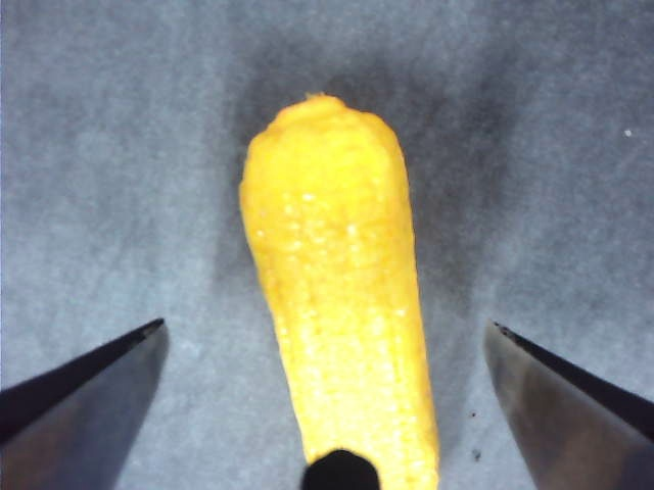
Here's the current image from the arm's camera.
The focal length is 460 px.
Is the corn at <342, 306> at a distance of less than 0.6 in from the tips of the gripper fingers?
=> No
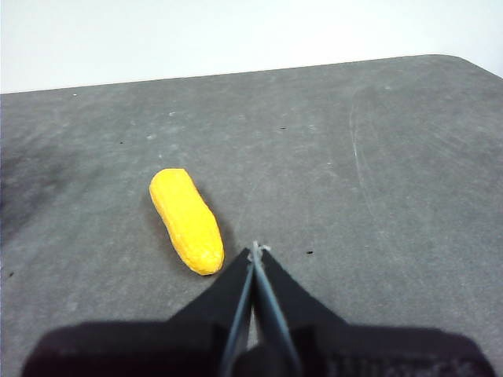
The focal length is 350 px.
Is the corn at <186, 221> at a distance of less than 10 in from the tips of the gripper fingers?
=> Yes
